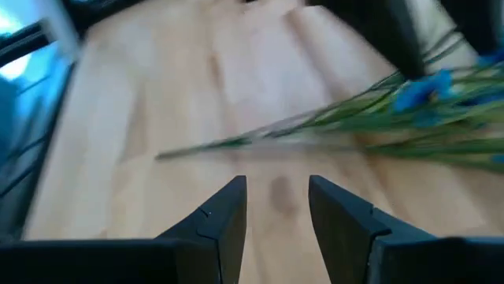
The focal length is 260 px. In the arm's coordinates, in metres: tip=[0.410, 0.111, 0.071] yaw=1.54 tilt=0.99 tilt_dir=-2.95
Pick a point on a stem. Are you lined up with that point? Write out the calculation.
Stem: pixel (315, 126)
Going straight down, the gripper lands at: (311, 232)
Error right in the picture ≈ 0.012 m
Error up in the picture ≈ 0.083 m
Picture right, in the arm's axes = (cos(yaw), sin(yaw)) = (cos(1.54), sin(1.54)) = (0.031, 1.000)
Picture up, in the arm's axes = (-sin(yaw), cos(yaw)) = (-1.000, 0.031)
Move = error right * picture right + error up * picture up = 0.012 * (0.031, 1.000) + 0.083 * (-1.000, 0.031) = (-0.083, 0.015) m
New position = tip + move = (0.410, 0.111) + (-0.083, 0.015) = (0.327, 0.126) m
Length of the move = sqrt((-0.083)^2 + 0.015^2) = 0.084 m
Lined up (within 0.02 m)? 0.084 >= 0.02, so no
